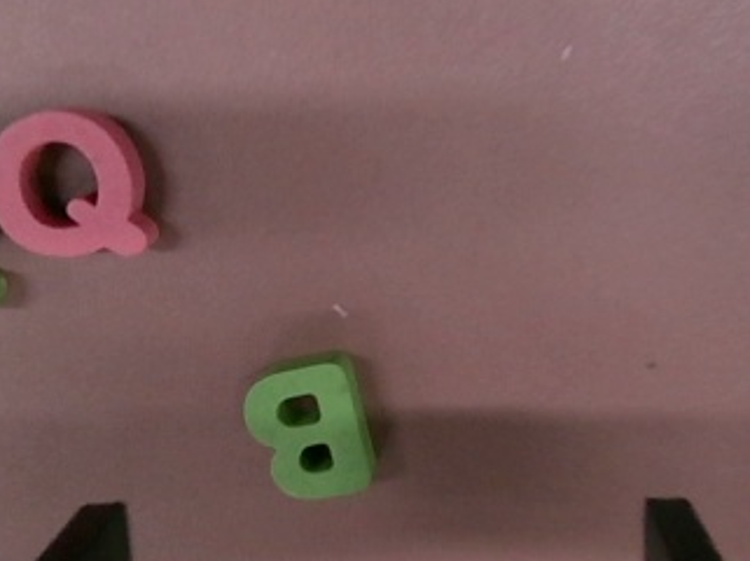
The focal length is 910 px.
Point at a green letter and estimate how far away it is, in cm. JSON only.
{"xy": [304, 410], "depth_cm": 20.8}
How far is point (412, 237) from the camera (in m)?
0.202
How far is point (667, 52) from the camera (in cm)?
19.3
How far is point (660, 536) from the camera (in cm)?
13.5
